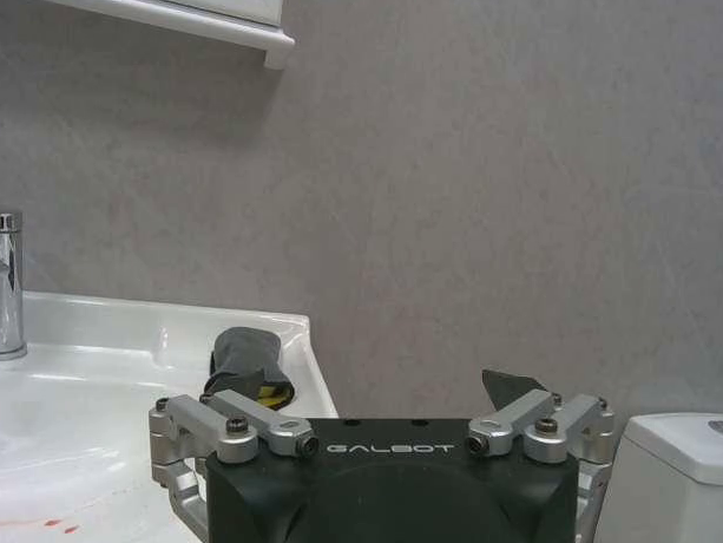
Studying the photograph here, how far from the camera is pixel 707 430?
2.906 feet

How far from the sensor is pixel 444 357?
81.8 cm

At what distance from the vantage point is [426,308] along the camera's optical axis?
31.12 inches

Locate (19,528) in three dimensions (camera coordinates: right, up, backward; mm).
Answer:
(-355, -267, -463)

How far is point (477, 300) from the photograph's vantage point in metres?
0.808

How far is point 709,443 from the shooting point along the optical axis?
0.841 meters

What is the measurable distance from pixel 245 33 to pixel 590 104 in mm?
582

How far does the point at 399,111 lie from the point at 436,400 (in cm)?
50.4

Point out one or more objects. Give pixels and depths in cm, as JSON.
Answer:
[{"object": "dark towel", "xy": [249, 358], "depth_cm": 57.5}, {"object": "chrome tap", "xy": [1, 282], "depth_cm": 54.6}, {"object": "white toilet", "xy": [676, 483], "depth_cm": 80.6}]

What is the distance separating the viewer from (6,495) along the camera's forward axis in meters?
0.495

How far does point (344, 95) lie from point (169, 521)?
23.55 inches

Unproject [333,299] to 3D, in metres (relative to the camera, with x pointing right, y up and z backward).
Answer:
(-0.047, -0.045, -0.748)

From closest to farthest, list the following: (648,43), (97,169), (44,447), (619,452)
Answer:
(44,447)
(97,169)
(648,43)
(619,452)

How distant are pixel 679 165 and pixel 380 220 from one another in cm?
57.9

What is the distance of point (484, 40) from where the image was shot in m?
0.720

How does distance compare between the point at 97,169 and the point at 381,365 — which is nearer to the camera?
the point at 97,169

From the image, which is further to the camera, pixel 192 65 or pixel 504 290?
pixel 504 290

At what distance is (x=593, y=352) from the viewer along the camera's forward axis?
886 millimetres
